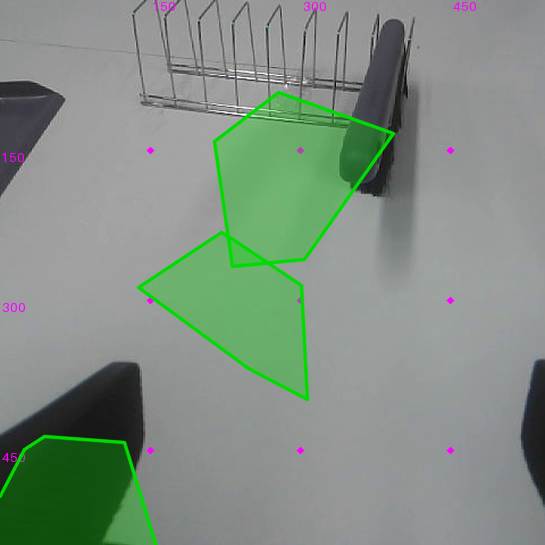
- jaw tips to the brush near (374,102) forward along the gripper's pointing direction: 36 centimetres
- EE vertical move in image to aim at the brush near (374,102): up
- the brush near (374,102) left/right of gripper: right
